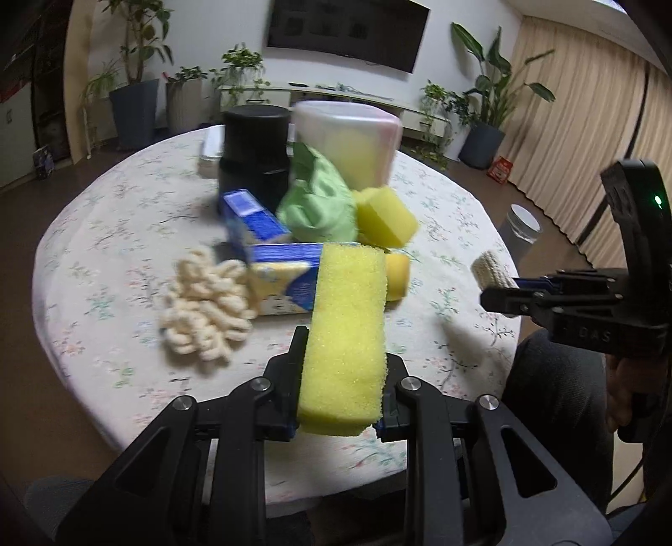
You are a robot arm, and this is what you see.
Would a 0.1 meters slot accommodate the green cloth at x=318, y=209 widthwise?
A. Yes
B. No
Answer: A. Yes
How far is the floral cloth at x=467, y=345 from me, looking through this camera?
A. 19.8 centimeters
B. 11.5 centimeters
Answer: A. 19.8 centimeters
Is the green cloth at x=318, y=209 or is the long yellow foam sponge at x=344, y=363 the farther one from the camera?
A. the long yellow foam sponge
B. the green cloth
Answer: B. the green cloth
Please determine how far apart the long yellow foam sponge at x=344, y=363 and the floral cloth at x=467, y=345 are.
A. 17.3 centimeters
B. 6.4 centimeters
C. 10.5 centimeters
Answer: A. 17.3 centimeters
